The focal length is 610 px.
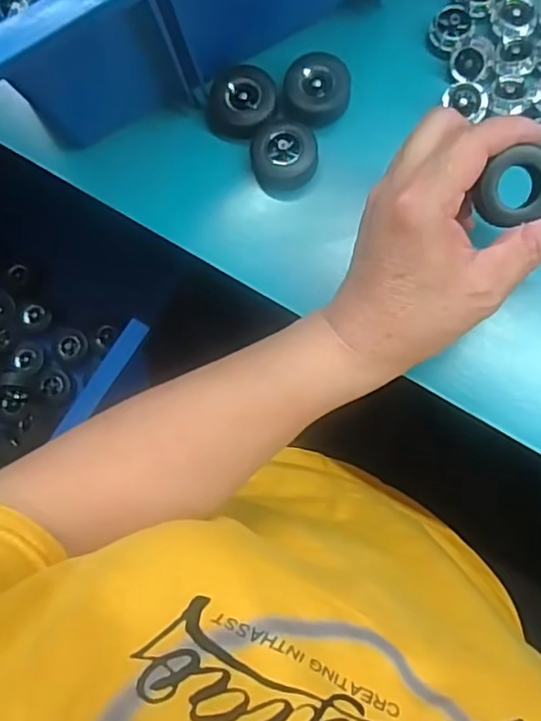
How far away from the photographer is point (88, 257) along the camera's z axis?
58.0cm

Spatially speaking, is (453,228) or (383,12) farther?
(383,12)

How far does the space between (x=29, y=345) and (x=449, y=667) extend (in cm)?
50.1

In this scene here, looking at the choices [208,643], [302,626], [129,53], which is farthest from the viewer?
[129,53]

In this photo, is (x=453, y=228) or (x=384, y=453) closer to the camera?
(x=453, y=228)

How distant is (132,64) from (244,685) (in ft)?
0.966

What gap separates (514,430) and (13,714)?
0.263m

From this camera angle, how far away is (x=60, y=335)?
59.7 cm

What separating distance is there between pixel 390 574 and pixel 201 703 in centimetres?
13.8

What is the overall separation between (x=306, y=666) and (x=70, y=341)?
463mm

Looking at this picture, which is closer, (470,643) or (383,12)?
(470,643)

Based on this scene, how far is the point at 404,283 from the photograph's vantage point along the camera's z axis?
27.2 cm

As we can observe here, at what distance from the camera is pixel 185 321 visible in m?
0.542

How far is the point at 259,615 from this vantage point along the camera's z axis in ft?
0.693

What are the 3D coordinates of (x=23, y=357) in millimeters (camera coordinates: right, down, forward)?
(-240, -3, 602)

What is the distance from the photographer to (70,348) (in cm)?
59.8

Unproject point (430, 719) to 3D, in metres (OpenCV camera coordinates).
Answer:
(0.054, 0.120, 0.202)

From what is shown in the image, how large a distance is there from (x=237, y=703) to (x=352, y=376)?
6.09 inches

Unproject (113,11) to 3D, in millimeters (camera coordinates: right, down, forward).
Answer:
(-69, -154, 276)

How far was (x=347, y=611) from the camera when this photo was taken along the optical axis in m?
0.236

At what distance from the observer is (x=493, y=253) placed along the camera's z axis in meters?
0.278

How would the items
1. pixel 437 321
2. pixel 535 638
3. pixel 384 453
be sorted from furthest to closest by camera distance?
pixel 384 453, pixel 535 638, pixel 437 321

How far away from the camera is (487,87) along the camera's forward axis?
0.342 m
